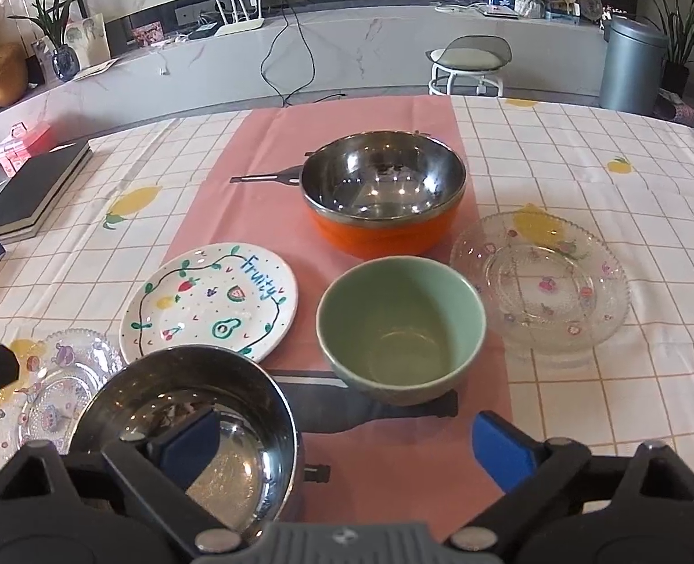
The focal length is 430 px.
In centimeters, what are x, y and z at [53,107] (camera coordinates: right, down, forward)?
(-138.8, -85.8, 161.1)

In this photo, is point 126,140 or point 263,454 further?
point 126,140

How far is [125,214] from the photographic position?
0.448 metres

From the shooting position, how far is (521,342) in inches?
10.90

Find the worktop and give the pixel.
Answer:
(645, 164)

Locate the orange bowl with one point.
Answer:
[384, 234]

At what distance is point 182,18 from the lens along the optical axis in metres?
1.599

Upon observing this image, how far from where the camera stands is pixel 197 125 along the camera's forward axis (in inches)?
23.42

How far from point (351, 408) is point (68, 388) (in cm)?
22.6

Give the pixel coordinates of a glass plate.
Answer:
(540,280)

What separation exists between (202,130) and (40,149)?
5.364 feet

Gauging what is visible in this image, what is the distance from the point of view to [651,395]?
0.239m

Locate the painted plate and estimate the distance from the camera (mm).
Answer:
[209,304], 328 mm

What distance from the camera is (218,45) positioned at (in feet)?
4.890

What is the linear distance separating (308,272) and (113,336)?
0.172 meters

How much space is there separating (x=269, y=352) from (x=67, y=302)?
9.20 inches

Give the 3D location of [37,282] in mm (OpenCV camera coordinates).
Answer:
(-338, -6, 389)

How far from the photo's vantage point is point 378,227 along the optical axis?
11.20 inches

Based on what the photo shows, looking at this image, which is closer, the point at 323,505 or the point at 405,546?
the point at 405,546

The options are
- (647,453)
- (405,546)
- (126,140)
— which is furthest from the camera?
(126,140)

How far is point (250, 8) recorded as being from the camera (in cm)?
154.2

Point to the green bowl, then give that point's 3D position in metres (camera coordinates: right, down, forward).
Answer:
(401, 327), at (0.036, 0.030, 0.287)

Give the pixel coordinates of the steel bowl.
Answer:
(250,448)
